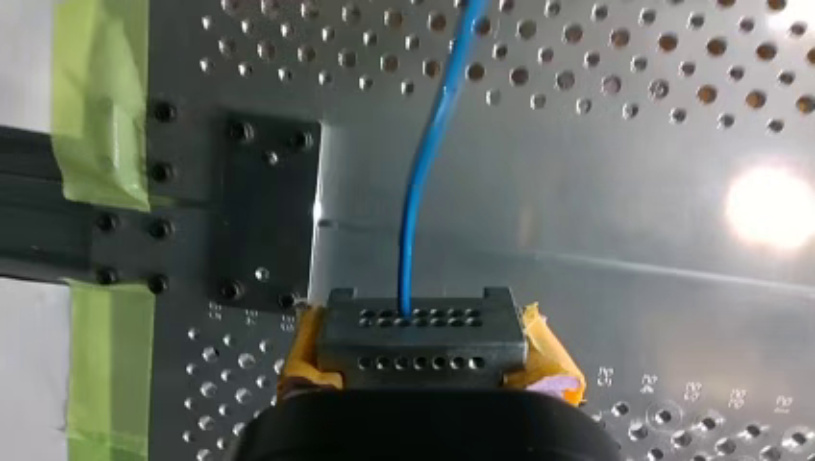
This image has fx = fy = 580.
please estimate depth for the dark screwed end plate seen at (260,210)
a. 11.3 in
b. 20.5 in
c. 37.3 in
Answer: a
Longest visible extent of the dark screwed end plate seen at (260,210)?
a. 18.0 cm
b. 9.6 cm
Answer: b
